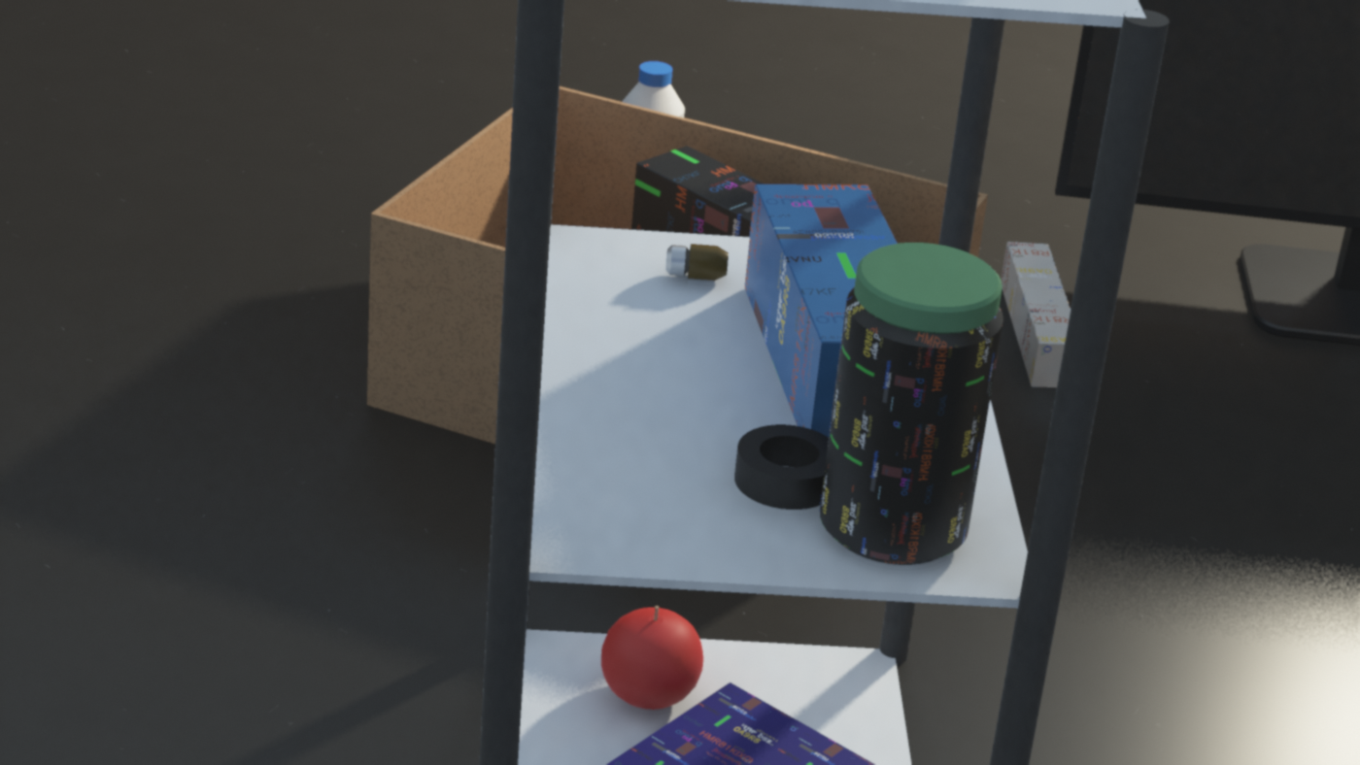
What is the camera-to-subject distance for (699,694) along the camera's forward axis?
5.588 feet

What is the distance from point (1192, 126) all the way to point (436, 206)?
2.252 ft

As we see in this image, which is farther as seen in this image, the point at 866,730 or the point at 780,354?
the point at 866,730

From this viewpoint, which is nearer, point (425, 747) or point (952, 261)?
point (952, 261)

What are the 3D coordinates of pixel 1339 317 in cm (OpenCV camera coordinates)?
(58.9, -5.8, 225.3)

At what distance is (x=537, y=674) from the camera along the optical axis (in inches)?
67.26

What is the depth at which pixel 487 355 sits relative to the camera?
1937 mm

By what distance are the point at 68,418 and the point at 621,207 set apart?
51.5 cm

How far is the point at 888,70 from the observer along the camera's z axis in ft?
8.839

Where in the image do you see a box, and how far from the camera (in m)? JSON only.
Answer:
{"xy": [1037, 309], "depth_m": 2.149}

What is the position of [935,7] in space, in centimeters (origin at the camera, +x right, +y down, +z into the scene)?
(11.3, -16.6, 111.2)

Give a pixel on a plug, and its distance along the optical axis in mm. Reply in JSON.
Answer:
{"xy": [697, 261], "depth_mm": 1532}

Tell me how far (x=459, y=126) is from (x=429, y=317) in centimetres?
57.5

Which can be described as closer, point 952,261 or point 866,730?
point 952,261

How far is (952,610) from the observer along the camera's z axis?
5.982ft

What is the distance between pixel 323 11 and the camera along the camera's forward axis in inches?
106.75

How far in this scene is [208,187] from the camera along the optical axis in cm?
232.0

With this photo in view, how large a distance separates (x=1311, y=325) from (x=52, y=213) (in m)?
1.126

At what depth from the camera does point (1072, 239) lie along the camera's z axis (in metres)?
2.372
